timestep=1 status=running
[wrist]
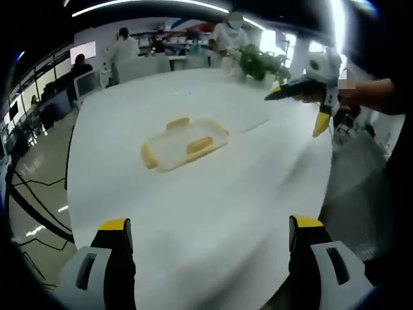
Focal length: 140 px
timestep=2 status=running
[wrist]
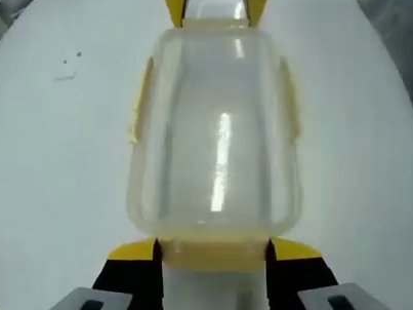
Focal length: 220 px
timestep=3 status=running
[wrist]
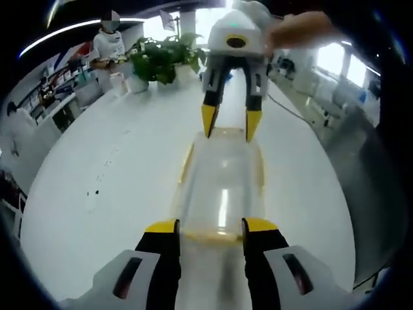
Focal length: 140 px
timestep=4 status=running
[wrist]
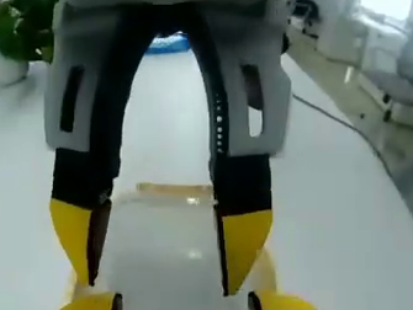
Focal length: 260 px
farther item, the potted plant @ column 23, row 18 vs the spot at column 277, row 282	The potted plant @ column 23, row 18.
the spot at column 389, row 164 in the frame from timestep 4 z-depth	35.0 centimeters.
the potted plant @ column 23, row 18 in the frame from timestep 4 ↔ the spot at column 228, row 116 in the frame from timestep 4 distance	51.7 centimeters.
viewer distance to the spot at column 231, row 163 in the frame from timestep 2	19.9 centimeters.
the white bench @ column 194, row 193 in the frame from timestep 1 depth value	21.6 centimeters.
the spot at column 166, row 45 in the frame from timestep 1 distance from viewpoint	316.3 centimeters.
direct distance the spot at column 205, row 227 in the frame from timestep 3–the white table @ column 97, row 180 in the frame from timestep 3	27.5 centimeters.
